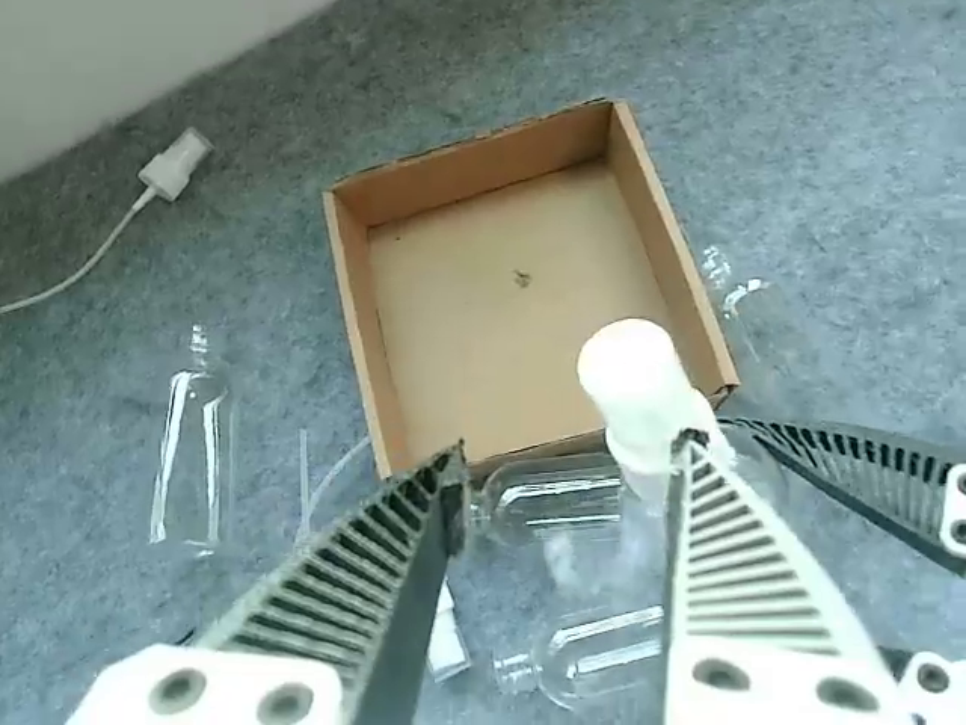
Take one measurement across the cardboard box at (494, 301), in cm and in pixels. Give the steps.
Real size ≈ 15.3 cm
Opposite edges: (352, 345), (684, 244)
Apparent size = sqrt((684 - 352)^2 + (345 - 244)^2) = 347 px
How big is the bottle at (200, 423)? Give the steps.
Real size ≈ 10.7 cm
Opposite edges: (186, 554), (210, 344)
Apparent size = sqrt((210 - 186)^2 + (554 - 344)^2) = 211 px
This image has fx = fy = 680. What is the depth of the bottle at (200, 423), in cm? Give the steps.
Distance = focal length * real size / apparent size = 680 * 10.7 / 211 = 34.5 cm
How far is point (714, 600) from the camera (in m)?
0.087
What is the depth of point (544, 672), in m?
0.287
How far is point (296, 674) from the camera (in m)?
0.077
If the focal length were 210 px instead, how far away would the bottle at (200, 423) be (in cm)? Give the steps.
Distance = focal length * real size / apparent size = 210 * 10.7 / 211 = 10.6 cm
